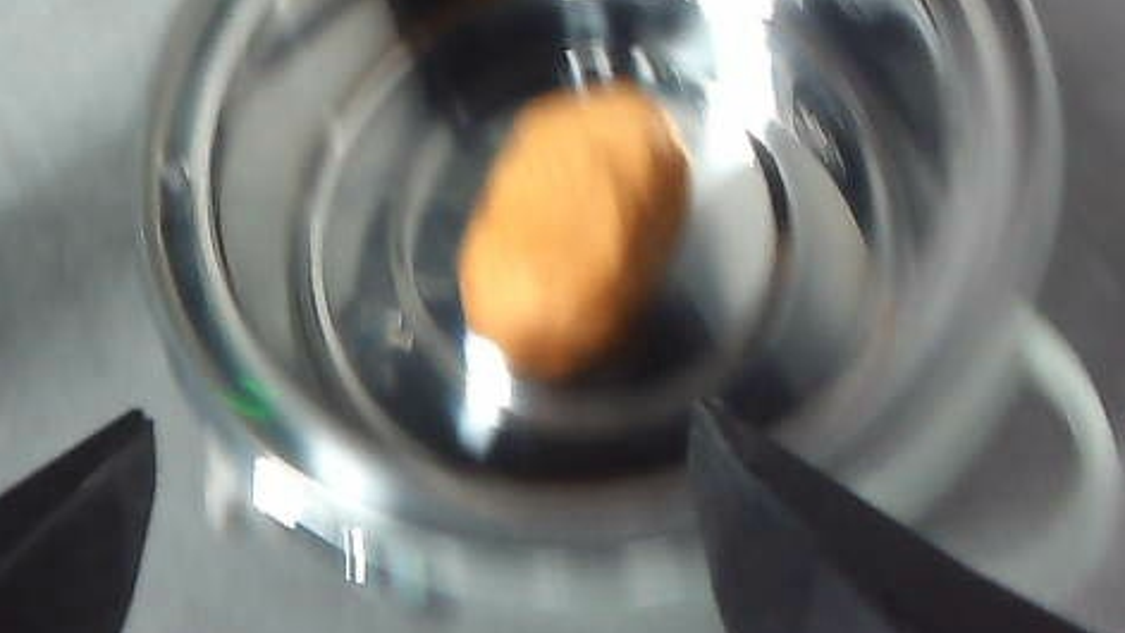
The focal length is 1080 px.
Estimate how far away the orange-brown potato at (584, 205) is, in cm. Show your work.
True size ≈ 9.1 cm
Edges: (508, 357), (642, 90)
Apparent size = √((642 − 508)² + (357 − 90)²) = 299 px
Distance from the camera = focal length × true size ÷ apparent size = 1080 × 9.1 ÷ 299 = 32.9 cm
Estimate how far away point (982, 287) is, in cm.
24.4
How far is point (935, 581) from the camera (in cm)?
8.6
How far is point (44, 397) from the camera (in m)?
0.439
